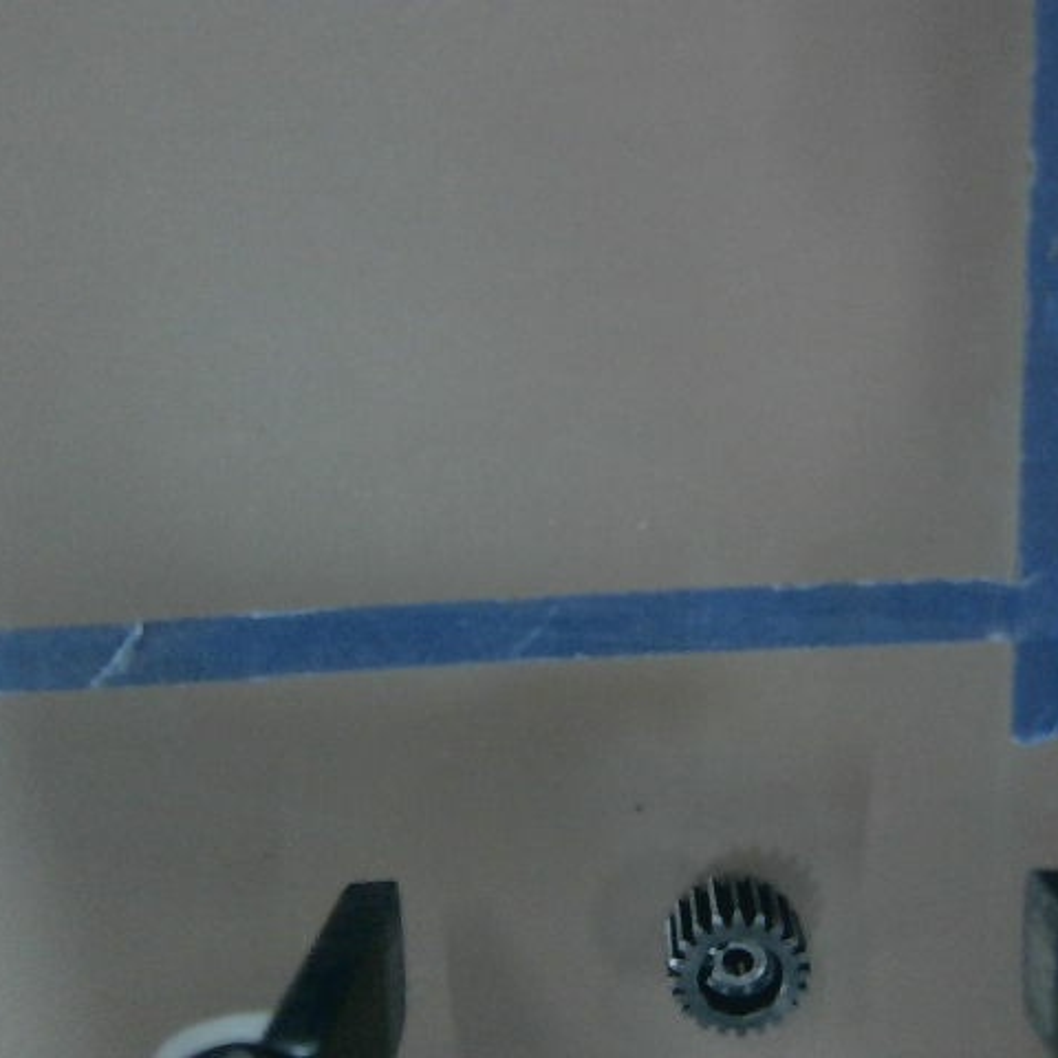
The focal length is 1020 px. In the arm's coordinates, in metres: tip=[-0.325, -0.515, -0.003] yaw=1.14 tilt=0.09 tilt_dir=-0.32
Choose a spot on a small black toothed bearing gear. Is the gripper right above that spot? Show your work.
Small black toothed bearing gear: at (739, 964)
Where the gripper would land: (704, 898)
Offset right in the image ≈ 0.006 m
Offset up in the image ≈ -0.010 m
Image right, in the arm's axes = (cos(yaw), sin(yaw)) = (cos(1.14), sin(1.14)) = (0.418, 0.909)
Image up, in the arm's axes = (-sin(yaw), cos(yaw)) = (-0.909, 0.418)
Move = offset right × image right + offset up × image up = 0.006 × (0.418, 0.909) + (-0.010) × (-0.909, 0.418) = (0.012, 0.001) m
Goal = tip + move = (-0.325, -0.515) + (0.012, 0.001) = (-0.313, -0.514) m
Distance to move = √(0.012² + 0.001²) = 0.012 m
Lined up (within 0.02 m)? 0.012 < 0.02, so yes
